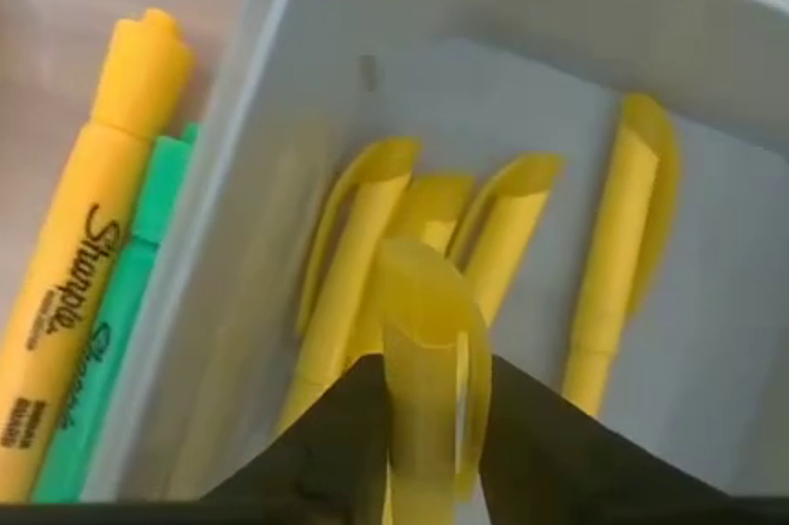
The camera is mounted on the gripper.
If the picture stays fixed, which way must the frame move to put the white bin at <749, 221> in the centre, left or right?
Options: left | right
right
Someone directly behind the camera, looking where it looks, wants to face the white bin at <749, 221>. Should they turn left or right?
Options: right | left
right
